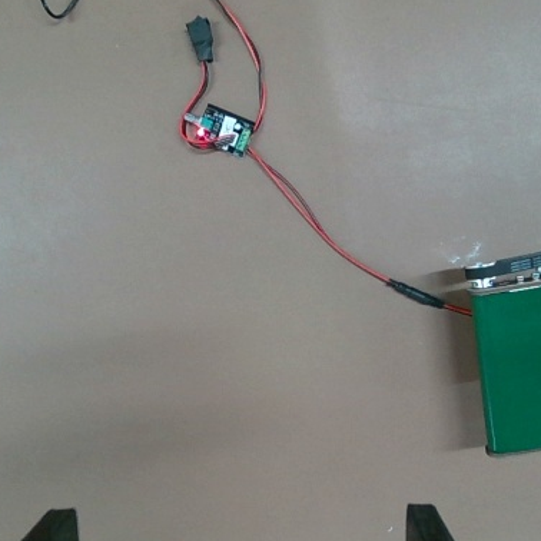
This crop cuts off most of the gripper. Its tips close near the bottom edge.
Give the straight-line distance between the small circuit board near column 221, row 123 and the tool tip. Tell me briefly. The gap is 43.5 cm.
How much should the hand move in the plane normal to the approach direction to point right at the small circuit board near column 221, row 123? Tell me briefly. Move 4.7 cm to the left and 20.6 cm up.
